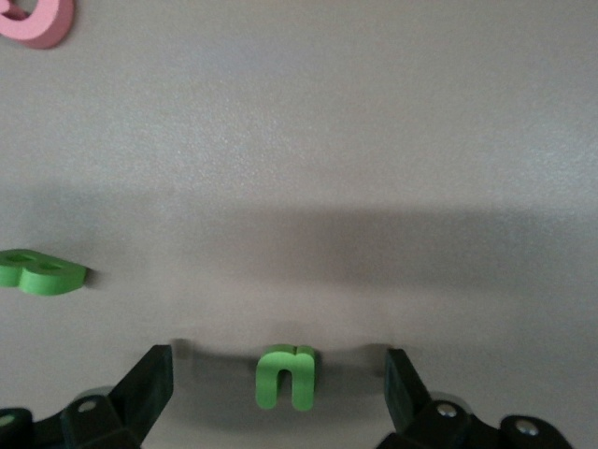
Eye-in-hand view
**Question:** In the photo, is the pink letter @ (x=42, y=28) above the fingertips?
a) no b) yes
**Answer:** b) yes

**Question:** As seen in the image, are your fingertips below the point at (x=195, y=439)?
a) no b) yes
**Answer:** a) no

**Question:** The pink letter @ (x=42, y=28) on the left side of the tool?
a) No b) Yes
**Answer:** b) Yes

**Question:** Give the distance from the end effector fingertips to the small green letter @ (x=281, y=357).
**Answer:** 0.022 m

